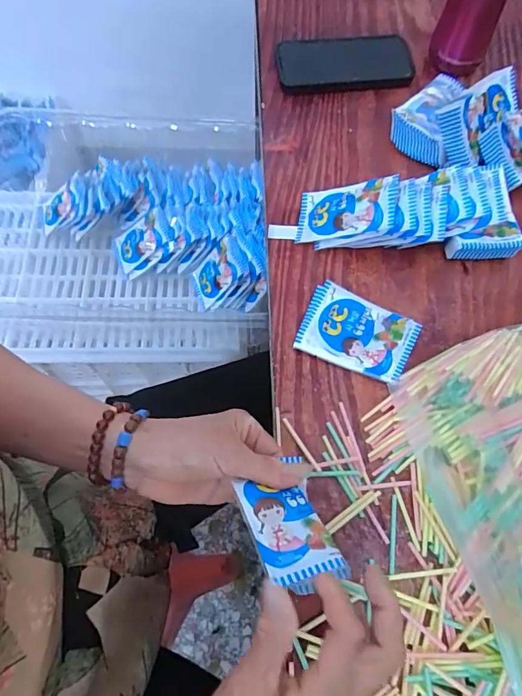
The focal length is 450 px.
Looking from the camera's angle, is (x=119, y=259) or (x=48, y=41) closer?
(x=119, y=259)

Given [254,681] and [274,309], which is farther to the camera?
[274,309]

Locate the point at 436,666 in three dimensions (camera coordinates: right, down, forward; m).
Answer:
(0.130, 0.237, 0.315)

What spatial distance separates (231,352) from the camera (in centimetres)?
68.1

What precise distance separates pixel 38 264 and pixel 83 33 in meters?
0.592

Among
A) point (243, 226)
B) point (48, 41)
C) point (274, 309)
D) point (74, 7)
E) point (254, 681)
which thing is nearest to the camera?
point (254, 681)

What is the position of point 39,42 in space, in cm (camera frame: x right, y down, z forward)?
(-48.7, -67.0, 106.8)

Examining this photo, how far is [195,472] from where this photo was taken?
0.307 meters

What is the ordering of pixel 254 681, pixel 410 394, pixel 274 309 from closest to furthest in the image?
pixel 254 681 → pixel 410 394 → pixel 274 309

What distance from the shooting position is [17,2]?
100.1cm

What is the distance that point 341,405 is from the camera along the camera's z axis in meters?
0.411

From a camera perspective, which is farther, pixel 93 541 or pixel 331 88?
pixel 331 88

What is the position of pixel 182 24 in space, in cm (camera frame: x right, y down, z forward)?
(-14.9, -61.5, 91.7)

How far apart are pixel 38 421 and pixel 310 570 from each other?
0.699 feet

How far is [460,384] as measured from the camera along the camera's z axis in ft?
1.262

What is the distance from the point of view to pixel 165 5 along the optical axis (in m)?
0.881

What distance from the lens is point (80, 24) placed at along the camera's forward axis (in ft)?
3.281

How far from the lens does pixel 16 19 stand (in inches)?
40.67

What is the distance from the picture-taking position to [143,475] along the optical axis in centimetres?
30.7

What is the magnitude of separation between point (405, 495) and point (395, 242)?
0.250 m

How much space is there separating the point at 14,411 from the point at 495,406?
1.226 feet

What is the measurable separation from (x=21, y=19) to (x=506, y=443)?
1.241 m

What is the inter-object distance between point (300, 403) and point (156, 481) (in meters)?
0.157
